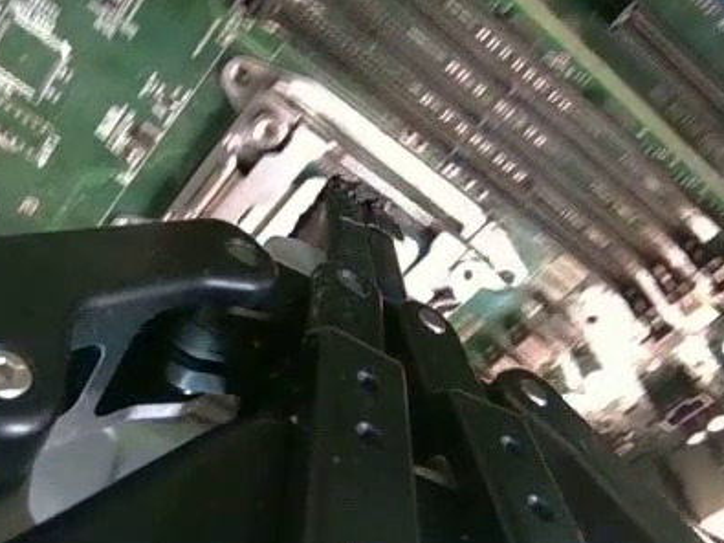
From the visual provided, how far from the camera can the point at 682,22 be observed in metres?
0.179

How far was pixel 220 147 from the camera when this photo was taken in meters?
0.183

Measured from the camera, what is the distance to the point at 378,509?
0.237ft

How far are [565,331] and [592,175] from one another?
0.161ft

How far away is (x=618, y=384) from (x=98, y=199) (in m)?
0.170

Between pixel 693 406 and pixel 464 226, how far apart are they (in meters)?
0.095

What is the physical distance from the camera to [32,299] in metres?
0.079

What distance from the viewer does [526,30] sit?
17.4 cm

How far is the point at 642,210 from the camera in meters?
0.202

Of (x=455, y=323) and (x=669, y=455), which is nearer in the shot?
(x=455, y=323)

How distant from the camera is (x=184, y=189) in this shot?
0.626 feet

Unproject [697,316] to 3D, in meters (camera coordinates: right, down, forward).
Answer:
(0.089, 0.012, 0.203)

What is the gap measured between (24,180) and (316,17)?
9.1cm

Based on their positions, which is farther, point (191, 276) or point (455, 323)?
point (455, 323)

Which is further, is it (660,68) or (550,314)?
(550,314)

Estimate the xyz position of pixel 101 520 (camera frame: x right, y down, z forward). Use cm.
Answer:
(-2.3, 2.2, 6.3)

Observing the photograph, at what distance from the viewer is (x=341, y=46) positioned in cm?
17.5

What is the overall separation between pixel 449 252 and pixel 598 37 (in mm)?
64

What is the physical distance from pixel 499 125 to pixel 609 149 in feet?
0.098

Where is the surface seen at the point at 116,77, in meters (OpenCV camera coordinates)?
(-0.062, -0.049, 0.178)

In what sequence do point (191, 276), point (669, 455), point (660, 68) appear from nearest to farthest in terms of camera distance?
point (191, 276), point (660, 68), point (669, 455)

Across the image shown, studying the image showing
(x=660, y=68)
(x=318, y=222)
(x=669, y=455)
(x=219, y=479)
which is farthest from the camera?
(x=669, y=455)

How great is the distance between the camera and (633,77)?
185 millimetres
